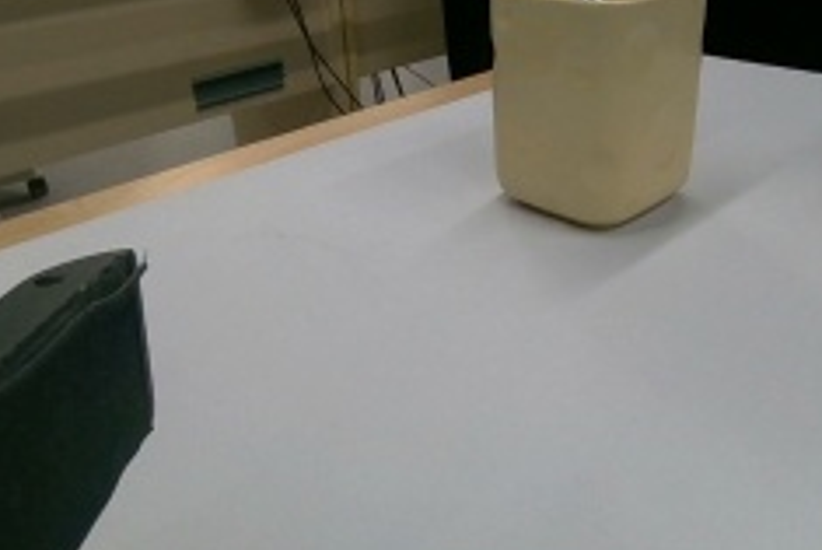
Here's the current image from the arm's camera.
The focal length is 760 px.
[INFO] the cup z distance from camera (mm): 329
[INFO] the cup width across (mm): 94
